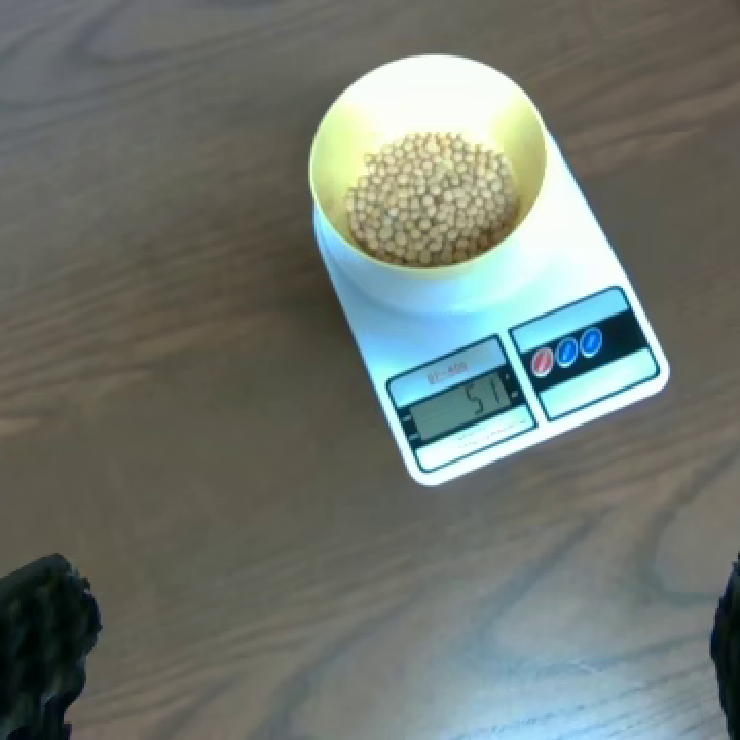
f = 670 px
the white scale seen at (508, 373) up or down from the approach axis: down
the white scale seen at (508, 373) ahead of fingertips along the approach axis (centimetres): 25.5
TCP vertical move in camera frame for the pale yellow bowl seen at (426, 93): up
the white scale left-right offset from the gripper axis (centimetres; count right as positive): +5.4
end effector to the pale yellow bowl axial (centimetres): 31.5
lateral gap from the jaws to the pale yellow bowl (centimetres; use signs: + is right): +0.9
